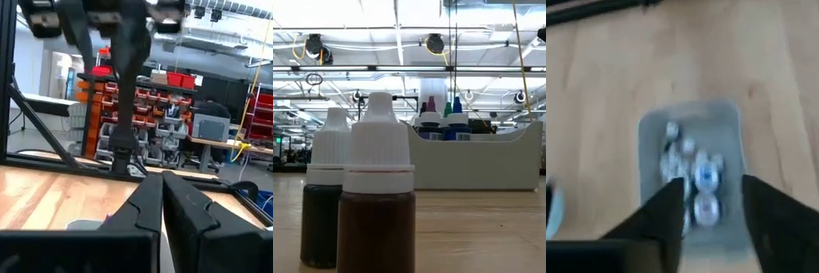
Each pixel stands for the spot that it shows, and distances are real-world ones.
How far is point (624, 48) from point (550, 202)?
29.6 centimetres

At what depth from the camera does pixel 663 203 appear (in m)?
0.08

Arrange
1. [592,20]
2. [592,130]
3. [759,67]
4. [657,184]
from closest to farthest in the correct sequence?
[657,184], [759,67], [592,130], [592,20]

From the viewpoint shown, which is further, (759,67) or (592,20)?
(592,20)

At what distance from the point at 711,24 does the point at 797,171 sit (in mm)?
290

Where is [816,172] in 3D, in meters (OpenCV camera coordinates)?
(0.190, 0.050, 0.357)

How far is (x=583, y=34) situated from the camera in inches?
20.38

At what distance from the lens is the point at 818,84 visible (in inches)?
15.31

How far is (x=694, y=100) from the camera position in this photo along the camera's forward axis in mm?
426

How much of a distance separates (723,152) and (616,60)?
26.5 cm

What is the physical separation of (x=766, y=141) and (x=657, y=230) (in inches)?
13.67

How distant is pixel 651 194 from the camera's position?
0.35m

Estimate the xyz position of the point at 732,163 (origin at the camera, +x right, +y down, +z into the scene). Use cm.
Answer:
(7.5, 4.0, 38.4)

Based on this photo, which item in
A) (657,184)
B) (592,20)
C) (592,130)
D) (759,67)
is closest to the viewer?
(657,184)

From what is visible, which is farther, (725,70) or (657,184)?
(725,70)

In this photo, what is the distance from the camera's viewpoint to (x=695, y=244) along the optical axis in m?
0.36

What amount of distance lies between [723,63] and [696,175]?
19.6 cm

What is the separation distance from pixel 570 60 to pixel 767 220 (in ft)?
1.72

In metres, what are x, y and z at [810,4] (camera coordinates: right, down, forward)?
(0.216, -0.223, 0.427)

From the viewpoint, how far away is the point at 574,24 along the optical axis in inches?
20.88

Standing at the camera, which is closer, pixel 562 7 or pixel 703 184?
pixel 703 184

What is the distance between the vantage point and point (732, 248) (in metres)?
0.35

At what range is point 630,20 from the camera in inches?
19.73
